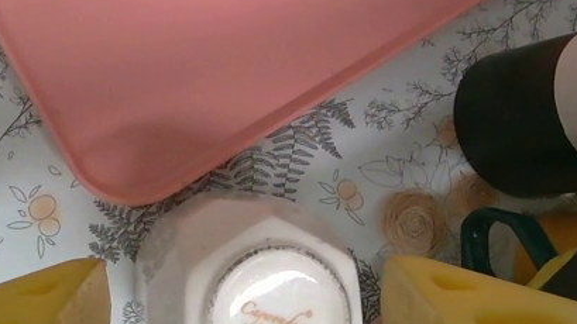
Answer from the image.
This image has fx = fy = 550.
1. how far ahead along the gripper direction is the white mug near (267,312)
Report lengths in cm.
5.0
